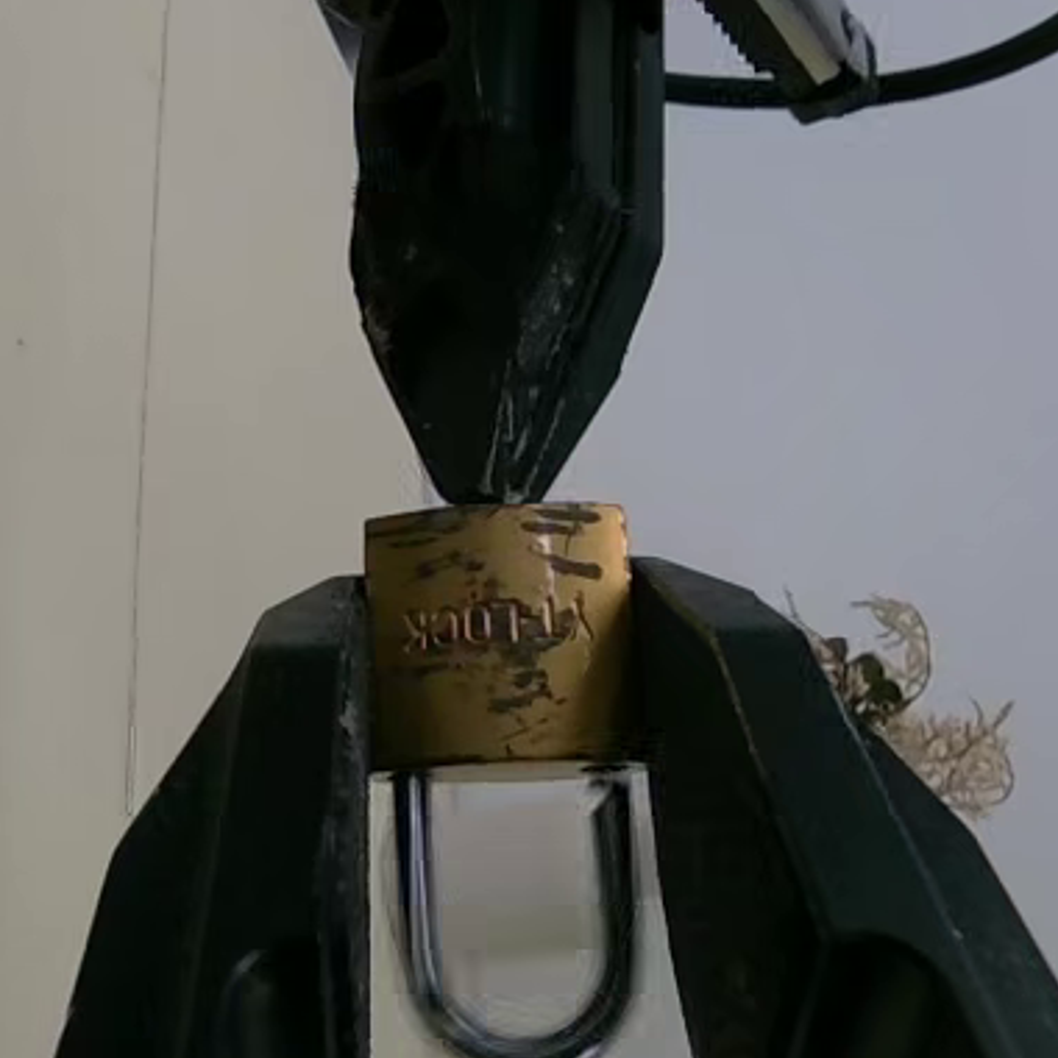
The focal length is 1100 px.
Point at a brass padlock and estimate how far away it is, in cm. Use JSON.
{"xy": [494, 599], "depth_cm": 9.1}
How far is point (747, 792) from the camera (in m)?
0.068
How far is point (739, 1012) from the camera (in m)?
0.069
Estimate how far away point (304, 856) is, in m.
0.064
